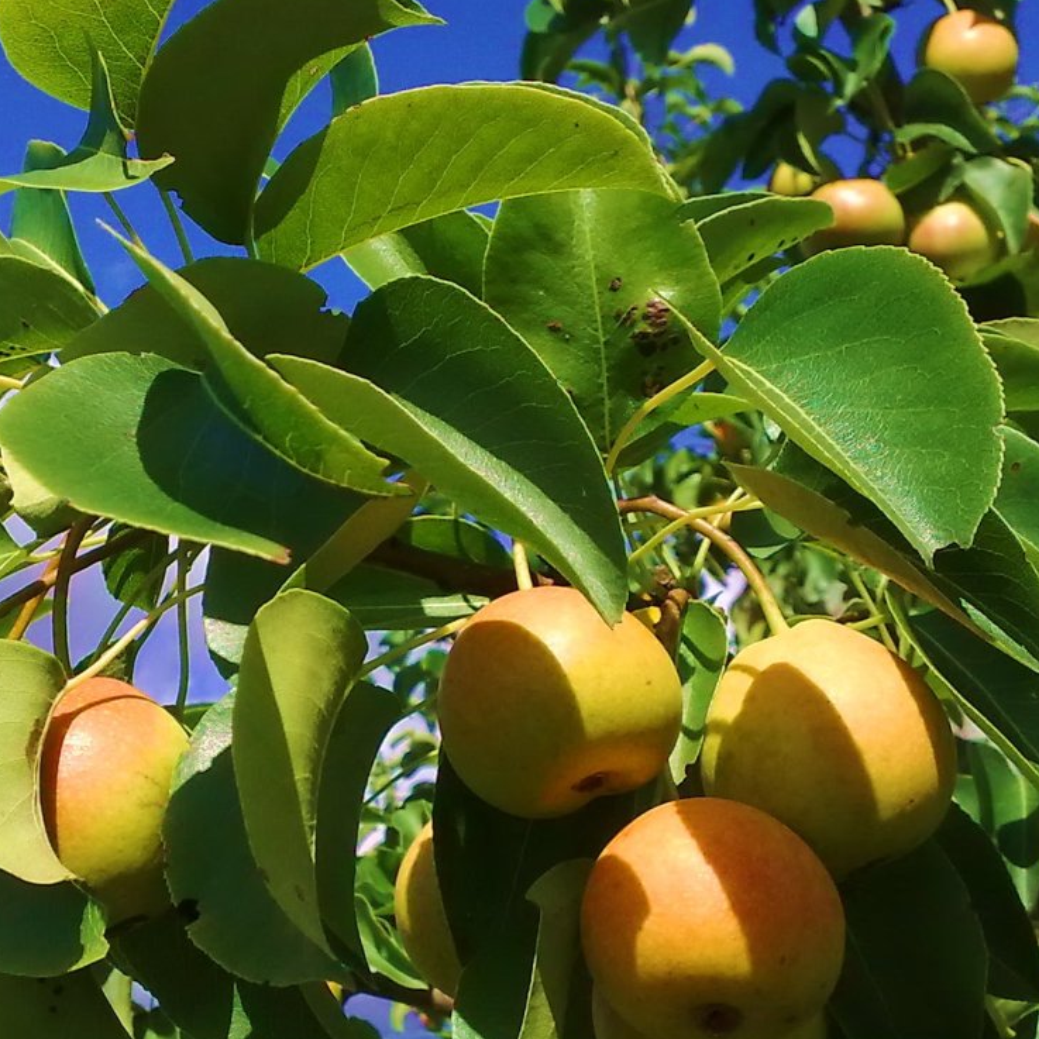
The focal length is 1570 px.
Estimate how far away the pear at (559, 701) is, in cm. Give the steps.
Endpoints: (438, 701), (681, 701)
Physical span ≈ 5.1 cm
Span in the image = 681 − 438 = 243 px
Distance from the camera = focal length × physical span ÷ span in the image = 1570 × 5.1 ÷ 243 = 33.0 cm
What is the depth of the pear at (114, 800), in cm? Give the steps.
Endpoints: (142, 693), (111, 923)
Physical span ≈ 4.9 cm
Span in the image = √((142 − 111)² + (923 − 693)²) = 232 px
Distance from the camera = focal length × physical span ÷ span in the image = 1570 × 4.9 ÷ 232 = 33.2 cm
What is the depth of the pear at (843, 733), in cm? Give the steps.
Endpoints: (723, 673), (945, 814)
Physical span ≈ 5.7 cm
Span in the image = √((945 − 723)² + (814 − 673)²) = 263 px
Distance from the camera = focal length × physical span ÷ span in the image = 1570 × 5.7 ÷ 263 = 34.0 cm
